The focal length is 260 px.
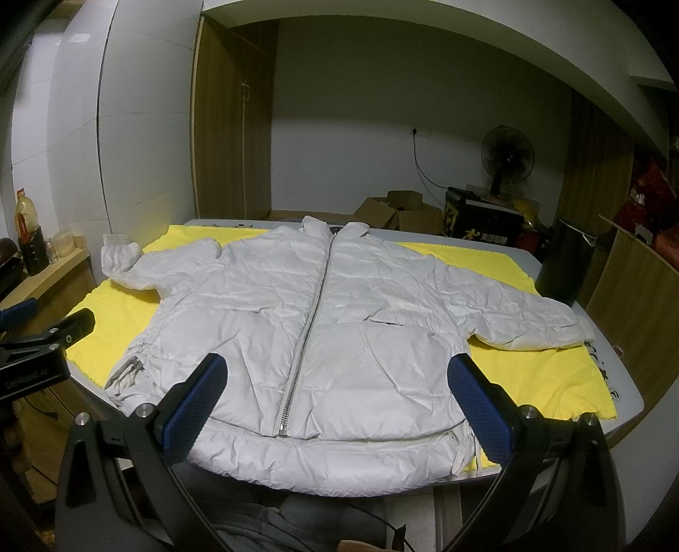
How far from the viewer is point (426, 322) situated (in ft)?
1.284

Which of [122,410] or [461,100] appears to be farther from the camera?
[461,100]

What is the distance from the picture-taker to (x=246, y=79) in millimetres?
1294

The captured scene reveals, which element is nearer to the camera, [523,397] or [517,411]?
[517,411]

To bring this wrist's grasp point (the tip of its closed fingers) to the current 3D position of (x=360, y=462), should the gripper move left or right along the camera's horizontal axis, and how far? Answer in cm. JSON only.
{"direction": "right", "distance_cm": 2.8}

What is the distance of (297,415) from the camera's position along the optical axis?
10.62 inches

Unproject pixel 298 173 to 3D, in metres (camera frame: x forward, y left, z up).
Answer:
(2.172, 0.288, 1.011)

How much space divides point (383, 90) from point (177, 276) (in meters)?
2.106

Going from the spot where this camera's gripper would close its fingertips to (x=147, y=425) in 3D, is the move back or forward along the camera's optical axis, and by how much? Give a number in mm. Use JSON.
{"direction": "back", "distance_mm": 71}

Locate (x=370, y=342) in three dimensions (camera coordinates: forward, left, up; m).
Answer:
(0.347, -0.052, -0.073)

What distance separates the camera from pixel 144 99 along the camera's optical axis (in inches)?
22.30

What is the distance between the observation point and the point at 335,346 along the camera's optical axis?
1.162 feet

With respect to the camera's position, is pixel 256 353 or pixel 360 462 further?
pixel 256 353

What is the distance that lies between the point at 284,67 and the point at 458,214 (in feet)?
6.229

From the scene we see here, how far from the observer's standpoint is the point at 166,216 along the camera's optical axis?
0.893m

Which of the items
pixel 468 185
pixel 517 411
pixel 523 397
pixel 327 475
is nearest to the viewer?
pixel 517 411

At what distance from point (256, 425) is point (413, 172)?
7.259 feet

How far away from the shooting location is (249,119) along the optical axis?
4.958 ft

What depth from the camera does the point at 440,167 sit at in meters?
1.921

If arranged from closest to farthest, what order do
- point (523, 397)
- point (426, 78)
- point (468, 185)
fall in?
point (523, 397) → point (426, 78) → point (468, 185)

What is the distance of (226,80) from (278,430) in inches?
65.11

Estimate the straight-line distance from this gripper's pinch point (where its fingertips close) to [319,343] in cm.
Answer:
24.2

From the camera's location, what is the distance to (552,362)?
339 mm

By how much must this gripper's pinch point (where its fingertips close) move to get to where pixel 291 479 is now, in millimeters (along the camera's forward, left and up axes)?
(79, 41, -152)

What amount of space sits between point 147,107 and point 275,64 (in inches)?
66.38

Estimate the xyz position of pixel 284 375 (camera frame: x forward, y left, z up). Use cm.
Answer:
(32.2, 6.0, -11.2)

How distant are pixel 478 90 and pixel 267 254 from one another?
2.267 meters
